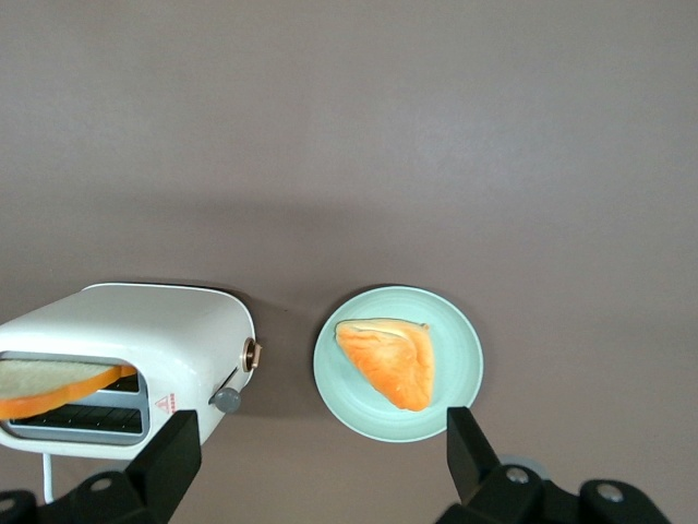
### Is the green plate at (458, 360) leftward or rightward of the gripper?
right

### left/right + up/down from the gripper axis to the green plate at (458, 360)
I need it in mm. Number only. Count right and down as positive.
[134, 109]

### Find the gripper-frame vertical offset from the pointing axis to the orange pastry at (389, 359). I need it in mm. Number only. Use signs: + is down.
95

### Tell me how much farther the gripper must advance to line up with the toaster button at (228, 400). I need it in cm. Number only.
21.8

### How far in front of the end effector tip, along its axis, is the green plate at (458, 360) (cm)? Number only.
34.0

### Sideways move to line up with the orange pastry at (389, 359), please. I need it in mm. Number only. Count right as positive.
48

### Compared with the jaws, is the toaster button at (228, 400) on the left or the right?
left

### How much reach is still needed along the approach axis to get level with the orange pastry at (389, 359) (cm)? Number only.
30.7

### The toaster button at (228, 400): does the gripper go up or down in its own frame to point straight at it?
down

